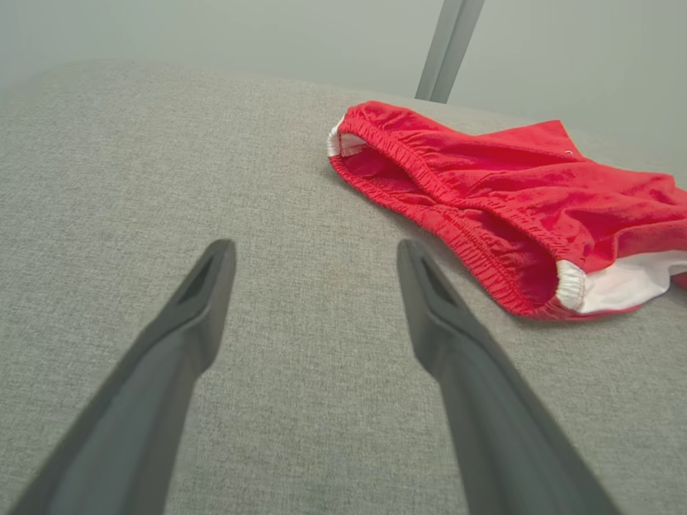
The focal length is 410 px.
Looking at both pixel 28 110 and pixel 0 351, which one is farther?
pixel 28 110

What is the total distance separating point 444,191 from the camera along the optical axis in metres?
0.288

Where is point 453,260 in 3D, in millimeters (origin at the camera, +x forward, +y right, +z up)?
(264, 69, -1)

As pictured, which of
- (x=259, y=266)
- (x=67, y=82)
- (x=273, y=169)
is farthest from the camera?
(x=67, y=82)

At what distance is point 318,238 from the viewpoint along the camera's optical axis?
254 mm

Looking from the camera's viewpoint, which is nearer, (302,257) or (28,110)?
(302,257)

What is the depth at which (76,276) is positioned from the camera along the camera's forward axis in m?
0.202

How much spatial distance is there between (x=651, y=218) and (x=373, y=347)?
0.201 m

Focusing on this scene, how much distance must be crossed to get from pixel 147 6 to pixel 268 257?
702 mm

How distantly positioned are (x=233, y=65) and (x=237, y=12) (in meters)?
0.095

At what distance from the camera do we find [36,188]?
241 millimetres

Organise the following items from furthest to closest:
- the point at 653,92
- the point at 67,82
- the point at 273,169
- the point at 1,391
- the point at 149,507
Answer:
the point at 653,92
the point at 67,82
the point at 273,169
the point at 1,391
the point at 149,507

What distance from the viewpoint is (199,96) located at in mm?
373

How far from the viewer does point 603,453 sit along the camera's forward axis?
205 millimetres

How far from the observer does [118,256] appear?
0.216 meters

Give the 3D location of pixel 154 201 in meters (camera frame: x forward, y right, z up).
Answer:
(0.250, -0.123, 0.036)

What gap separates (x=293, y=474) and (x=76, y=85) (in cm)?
40.7

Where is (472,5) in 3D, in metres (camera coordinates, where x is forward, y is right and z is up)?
(0.701, 0.230, 0.449)

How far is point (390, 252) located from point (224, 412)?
13.6cm

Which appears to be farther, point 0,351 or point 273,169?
point 273,169

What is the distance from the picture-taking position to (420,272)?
94mm

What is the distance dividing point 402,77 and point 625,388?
0.692 meters

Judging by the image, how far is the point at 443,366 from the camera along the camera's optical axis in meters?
0.081
